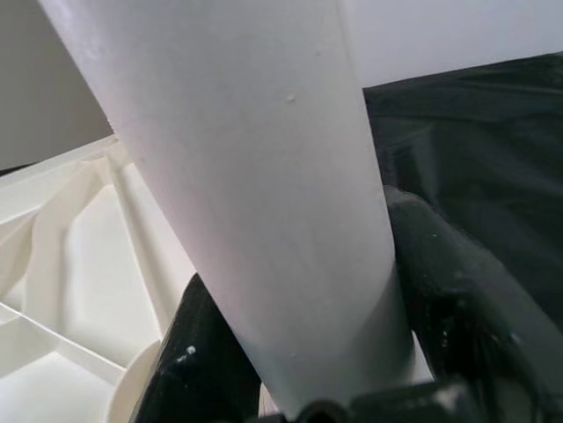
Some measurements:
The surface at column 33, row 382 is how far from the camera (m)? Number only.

0.226

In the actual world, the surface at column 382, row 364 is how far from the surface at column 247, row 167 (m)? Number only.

0.045

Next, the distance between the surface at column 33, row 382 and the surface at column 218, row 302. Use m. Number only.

0.239

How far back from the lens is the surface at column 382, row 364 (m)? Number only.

0.067

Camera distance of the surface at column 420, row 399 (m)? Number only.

0.052

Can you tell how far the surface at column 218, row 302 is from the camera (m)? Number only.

0.062

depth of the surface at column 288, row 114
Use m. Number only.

0.052

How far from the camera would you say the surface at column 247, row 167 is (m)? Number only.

0.052

